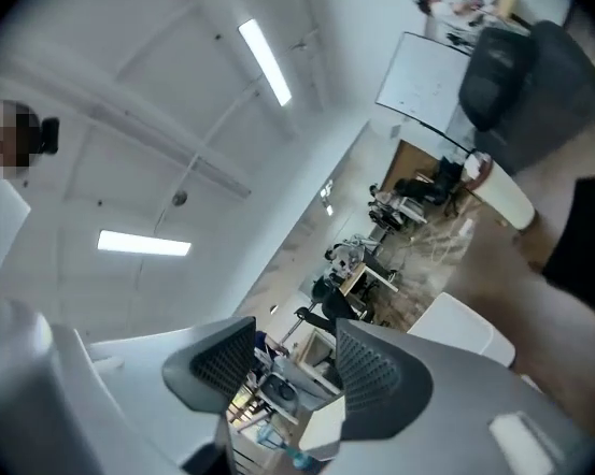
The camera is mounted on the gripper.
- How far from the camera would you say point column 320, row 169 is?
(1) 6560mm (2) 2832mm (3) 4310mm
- 2
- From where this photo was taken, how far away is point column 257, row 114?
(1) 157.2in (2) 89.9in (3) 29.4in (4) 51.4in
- 2
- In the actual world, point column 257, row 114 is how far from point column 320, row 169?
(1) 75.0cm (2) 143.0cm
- 2
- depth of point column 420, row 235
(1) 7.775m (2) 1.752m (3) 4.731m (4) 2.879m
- 4
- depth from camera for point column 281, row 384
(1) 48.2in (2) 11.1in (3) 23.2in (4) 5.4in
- 1
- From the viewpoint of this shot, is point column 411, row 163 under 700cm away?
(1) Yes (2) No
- 1
